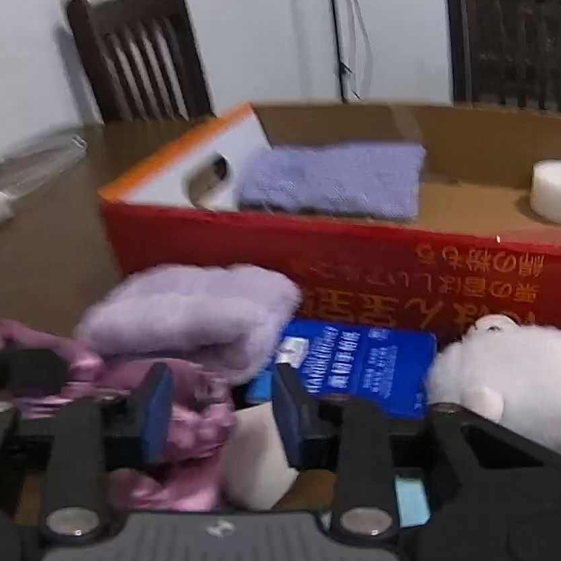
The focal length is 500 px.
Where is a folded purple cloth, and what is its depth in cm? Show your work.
Pixel: (335, 180)
Endpoints: (242, 168), (420, 182)
Size in the image = √((420 - 242)² + (182 - 168)²) = 179 px
Real size ≈ 14.2 cm
Depth = focal length · real size / size in the image = 500 · 14.2 / 179 = 39.7 cm
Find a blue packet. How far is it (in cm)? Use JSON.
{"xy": [362, 364], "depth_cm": 20.0}
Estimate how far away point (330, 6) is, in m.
1.689
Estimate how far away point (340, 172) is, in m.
0.380
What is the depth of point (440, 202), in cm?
36.7
